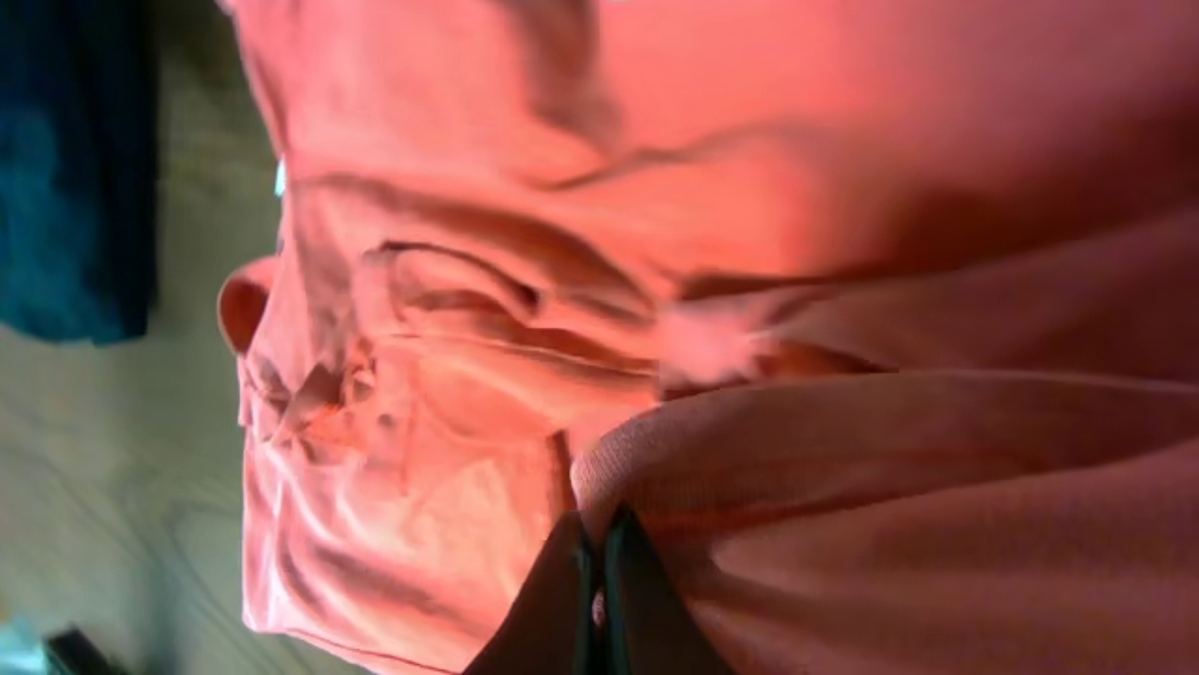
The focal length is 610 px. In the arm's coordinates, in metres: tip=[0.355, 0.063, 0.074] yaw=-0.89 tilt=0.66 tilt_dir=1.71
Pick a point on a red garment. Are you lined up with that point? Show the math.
Red garment: at (643, 203)
Where the gripper would land if lowered vertically: (761, 441)
Gap right in the picture ≈ -0.033 m
Gap up in the picture ≈ 0.063 m
Picture right, in the arm's axes = (cos(yaw), sin(yaw)) = (cos(-0.89), sin(-0.89)) = (0.629, -0.777)
Picture up, in the arm's axes = (-sin(yaw), cos(yaw)) = (0.777, 0.629)
Move = gap right × picture right + gap up × picture up = -0.033 × (0.629, -0.777) + 0.063 × (0.777, 0.629) = (0.028, 0.065) m
Target = tip + move = (0.355, 0.063) + (0.028, 0.065) = (0.383, 0.128) m
Distance to move = √(0.028² + 0.065²) = 0.071 m
Lined up (within 0.02 m)? 0.071 ≥ 0.02, so no
